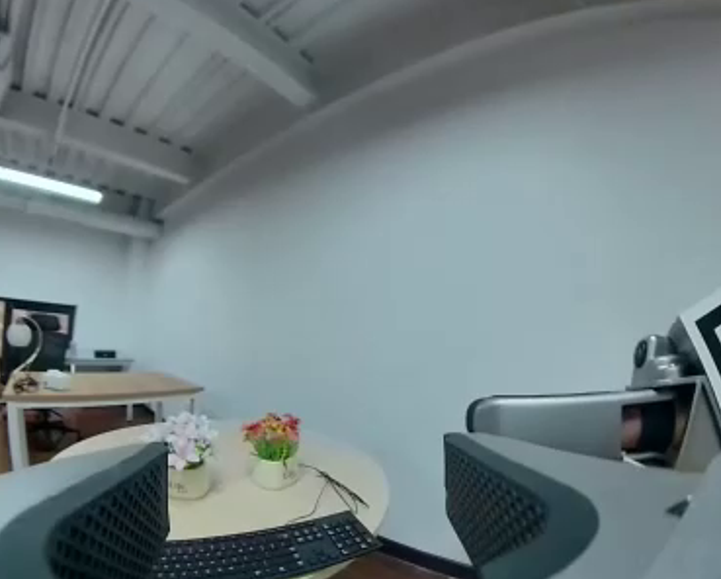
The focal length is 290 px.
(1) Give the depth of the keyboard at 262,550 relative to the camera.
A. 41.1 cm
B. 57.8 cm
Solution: A
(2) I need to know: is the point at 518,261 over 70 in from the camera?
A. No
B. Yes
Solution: A
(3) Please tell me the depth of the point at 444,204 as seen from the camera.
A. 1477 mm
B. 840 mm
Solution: A
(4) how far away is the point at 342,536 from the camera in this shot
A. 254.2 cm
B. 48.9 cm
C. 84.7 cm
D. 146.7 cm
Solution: B
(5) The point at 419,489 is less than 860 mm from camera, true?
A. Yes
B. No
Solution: B
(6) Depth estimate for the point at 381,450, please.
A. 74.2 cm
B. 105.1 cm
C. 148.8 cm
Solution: C
